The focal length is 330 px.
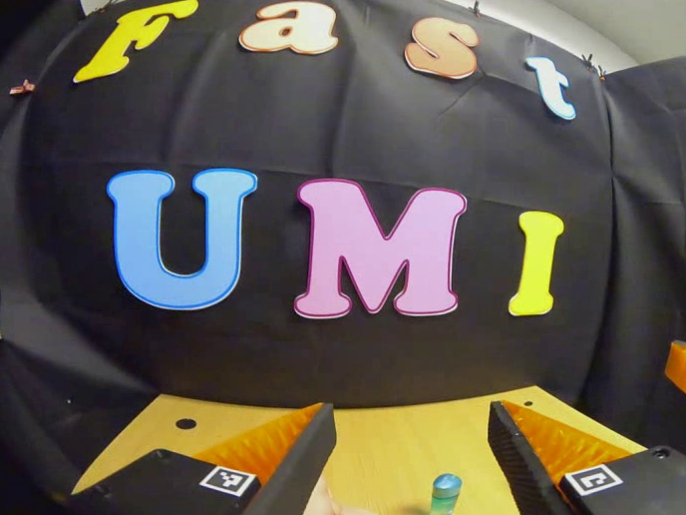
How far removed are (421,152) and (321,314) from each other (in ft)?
1.462

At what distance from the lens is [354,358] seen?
0.691m

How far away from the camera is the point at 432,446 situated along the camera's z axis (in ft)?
1.866

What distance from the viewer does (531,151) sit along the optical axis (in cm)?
70.8

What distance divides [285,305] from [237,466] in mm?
575

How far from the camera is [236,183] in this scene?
0.611 meters

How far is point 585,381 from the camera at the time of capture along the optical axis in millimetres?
756

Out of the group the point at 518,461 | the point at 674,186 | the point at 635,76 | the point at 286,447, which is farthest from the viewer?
the point at 635,76

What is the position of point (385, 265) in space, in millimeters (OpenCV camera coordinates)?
(85, 20, 655)

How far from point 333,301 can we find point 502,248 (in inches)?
16.26

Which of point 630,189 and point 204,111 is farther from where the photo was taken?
point 630,189

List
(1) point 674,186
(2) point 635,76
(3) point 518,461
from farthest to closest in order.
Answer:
(2) point 635,76 → (1) point 674,186 → (3) point 518,461

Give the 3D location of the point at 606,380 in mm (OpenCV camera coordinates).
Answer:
(801, 458, 693)

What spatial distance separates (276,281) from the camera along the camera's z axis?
639mm

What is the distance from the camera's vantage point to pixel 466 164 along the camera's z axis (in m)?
0.675

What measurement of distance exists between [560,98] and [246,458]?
3.810 ft

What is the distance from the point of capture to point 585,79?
2.518 feet

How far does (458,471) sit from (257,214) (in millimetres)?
694

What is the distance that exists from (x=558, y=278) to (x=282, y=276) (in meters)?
0.697

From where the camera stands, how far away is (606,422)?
2.114 feet

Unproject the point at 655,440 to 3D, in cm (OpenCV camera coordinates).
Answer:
(89.8, 66.9, 45.5)

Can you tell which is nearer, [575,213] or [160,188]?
[160,188]

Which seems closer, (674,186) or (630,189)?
(674,186)
